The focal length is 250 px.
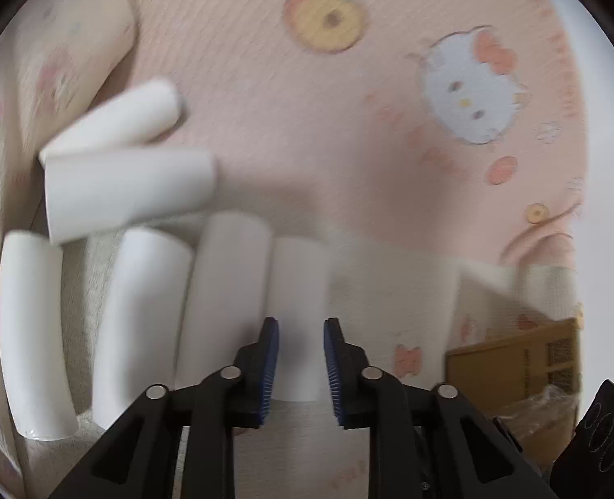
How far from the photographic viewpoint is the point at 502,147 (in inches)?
10.34

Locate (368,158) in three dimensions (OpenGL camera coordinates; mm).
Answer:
(65, 96, -248)

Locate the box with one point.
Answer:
(514, 365)

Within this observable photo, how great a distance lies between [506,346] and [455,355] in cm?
7.7

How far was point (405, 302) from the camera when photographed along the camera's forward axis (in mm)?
274

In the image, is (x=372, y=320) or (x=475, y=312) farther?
(x=475, y=312)

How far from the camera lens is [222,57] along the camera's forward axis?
0.142 metres

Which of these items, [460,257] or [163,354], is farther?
[460,257]

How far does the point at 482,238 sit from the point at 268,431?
0.502m

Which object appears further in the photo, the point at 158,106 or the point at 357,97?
the point at 357,97

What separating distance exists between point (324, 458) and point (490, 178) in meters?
0.437

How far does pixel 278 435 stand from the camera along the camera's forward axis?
0.147 meters

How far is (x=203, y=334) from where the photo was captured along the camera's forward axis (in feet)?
0.353

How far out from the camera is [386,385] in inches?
2.68

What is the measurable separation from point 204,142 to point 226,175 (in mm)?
36

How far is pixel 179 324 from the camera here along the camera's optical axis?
0.355 ft

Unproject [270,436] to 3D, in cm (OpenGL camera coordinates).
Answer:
(-2.6, -13.6, -14.4)

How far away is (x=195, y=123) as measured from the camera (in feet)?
0.562
